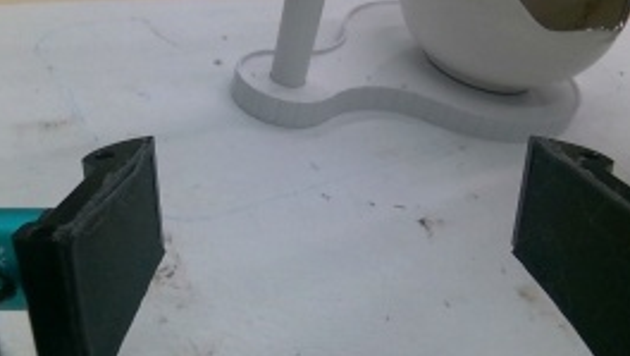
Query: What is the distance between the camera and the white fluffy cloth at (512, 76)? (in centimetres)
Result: I'd need a view that shows the white fluffy cloth, and this one doesn't.
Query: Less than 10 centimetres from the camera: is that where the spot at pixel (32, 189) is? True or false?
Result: False
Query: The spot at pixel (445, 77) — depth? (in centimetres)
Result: Around 33.2 centimetres
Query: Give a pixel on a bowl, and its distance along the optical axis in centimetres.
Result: (492, 22), 27.9 centimetres
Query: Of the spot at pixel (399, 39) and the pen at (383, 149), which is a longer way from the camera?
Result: This photo doesn't show any pen.
